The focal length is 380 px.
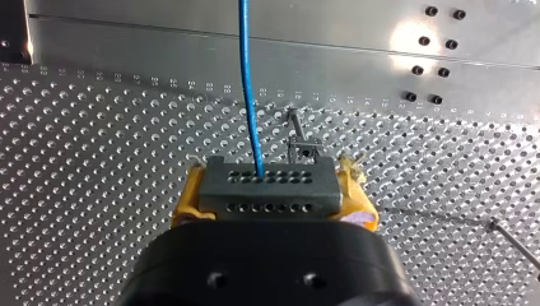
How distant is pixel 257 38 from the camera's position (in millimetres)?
409

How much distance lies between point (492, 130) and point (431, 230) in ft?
0.476

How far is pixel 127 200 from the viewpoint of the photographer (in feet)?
1.568

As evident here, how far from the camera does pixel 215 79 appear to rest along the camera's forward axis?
424 millimetres

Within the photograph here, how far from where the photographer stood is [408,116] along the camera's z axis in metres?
0.444

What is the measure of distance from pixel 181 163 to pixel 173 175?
18 millimetres

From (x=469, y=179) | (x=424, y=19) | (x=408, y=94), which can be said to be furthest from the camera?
(x=469, y=179)

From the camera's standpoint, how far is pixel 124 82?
0.423 m

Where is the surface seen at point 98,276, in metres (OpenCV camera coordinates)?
(-0.231, 0.161, 0.520)

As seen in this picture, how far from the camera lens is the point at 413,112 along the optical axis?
1.449ft

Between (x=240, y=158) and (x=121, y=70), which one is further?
(x=240, y=158)

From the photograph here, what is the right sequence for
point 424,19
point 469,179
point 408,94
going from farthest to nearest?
point 469,179
point 408,94
point 424,19

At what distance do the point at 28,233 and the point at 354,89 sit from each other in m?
0.447

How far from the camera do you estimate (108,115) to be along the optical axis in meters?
0.437

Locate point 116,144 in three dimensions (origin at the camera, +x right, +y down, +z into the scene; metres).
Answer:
(-0.179, -0.015, 0.450)

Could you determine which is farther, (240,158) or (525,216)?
(525,216)

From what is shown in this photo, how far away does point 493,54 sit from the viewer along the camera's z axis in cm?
41.8

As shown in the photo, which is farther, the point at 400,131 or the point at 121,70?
the point at 400,131

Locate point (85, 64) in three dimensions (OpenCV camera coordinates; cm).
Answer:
(-19.8, -10.1, 41.5)

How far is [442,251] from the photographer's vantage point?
0.514 m

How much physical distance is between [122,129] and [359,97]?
0.275 m

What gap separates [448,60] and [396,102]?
0.069m

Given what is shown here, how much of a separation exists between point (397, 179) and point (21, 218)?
47.7 centimetres
